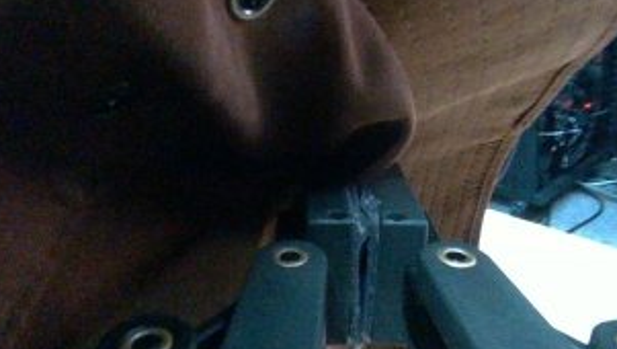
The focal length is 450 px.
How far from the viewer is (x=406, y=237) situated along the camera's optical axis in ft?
0.288

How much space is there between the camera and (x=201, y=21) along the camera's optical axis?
0.081 metres

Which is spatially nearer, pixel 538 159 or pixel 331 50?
pixel 331 50

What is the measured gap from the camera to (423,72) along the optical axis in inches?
4.35

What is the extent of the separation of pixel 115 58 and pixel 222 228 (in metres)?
0.042

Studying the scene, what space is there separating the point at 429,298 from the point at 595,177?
7.377 ft

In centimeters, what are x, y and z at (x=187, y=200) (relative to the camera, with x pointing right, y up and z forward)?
(-2.6, -0.5, 9.4)

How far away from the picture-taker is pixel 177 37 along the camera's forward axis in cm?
8.4

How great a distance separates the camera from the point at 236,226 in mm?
102

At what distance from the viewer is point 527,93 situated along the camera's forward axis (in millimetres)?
137

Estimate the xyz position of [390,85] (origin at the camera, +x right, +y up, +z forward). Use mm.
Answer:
(17, 19, 93)

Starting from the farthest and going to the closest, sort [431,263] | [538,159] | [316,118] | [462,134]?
[538,159], [462,134], [316,118], [431,263]

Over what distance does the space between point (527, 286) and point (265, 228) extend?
1.439 ft

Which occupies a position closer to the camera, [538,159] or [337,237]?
[337,237]

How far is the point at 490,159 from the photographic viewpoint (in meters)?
0.164

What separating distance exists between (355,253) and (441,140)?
76 millimetres

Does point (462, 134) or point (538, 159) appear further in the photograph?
point (538, 159)

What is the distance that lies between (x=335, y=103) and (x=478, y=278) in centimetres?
4.3

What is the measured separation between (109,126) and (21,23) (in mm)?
27

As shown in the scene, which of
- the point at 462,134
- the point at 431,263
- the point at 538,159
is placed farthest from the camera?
the point at 538,159

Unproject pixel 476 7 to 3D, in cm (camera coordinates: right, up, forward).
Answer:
(3.6, 3.5, 9.4)

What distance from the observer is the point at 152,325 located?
6.2cm

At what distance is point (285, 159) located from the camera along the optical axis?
0.103 m
